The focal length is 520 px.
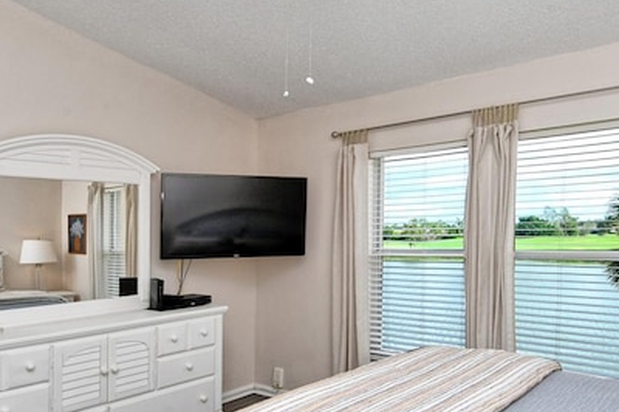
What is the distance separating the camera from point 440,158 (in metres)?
3.58

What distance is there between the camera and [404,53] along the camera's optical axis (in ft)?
10.6

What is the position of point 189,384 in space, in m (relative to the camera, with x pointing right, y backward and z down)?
(-0.78, -3.36, 1.16)

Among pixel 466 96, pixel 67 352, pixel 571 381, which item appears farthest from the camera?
pixel 466 96

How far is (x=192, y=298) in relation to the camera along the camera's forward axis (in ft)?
11.7

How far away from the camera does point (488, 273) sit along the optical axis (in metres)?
3.16

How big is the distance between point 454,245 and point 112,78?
99.5 inches

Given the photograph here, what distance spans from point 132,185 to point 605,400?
2.98 meters

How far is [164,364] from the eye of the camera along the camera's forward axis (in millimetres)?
3220

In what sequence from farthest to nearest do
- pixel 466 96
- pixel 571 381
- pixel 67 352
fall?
pixel 466 96, pixel 67 352, pixel 571 381

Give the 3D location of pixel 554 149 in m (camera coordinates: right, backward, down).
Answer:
(1.45, -3.06, -0.33)

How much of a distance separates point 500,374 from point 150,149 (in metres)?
2.81

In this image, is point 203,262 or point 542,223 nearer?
point 542,223

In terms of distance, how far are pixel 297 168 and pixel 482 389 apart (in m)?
2.77

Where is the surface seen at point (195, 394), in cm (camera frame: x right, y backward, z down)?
(-74, -338, 124)

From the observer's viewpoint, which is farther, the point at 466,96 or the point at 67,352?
the point at 466,96

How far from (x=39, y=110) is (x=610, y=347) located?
355cm

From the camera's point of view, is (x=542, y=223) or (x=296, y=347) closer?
(x=542, y=223)

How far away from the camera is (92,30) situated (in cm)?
336

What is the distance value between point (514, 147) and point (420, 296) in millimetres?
1183

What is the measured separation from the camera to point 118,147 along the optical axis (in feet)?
11.4

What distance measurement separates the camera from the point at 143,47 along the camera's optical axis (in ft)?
11.6

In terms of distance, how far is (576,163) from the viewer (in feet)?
9.76
